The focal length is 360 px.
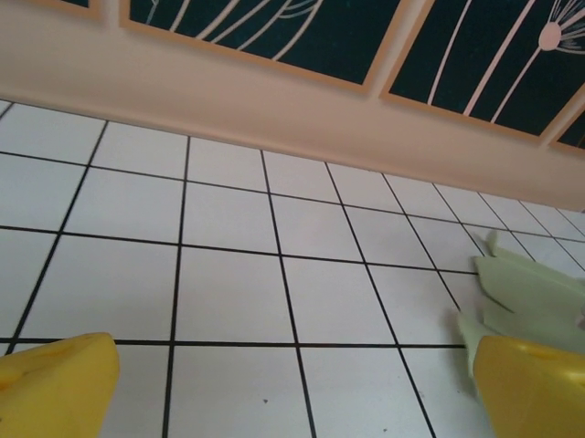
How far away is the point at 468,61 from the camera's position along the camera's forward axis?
0.510 m

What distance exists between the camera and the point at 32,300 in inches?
10.15

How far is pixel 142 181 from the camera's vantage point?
0.387m

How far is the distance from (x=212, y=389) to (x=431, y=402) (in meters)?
0.182

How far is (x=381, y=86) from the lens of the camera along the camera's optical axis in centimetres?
51.6

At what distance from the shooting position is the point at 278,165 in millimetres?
496

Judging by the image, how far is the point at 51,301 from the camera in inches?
10.31

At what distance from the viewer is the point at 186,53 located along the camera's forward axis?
1.465ft

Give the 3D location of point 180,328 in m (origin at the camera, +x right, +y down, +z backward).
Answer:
(-0.085, 0.083, -0.278)

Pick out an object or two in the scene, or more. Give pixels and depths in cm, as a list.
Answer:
- back wall [274,101]: 50.6 cm
- paper box [529,291]: 45.6 cm

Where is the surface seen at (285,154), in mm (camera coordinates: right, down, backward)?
(-7, -97, -527)

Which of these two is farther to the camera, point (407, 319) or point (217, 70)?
point (217, 70)

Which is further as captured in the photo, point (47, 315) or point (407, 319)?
point (407, 319)

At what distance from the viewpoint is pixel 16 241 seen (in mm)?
288

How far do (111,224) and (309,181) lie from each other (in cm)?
25.5

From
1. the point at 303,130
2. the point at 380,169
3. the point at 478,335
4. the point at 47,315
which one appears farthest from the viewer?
the point at 380,169

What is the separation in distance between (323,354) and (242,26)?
1.260ft

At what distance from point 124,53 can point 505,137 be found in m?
0.597
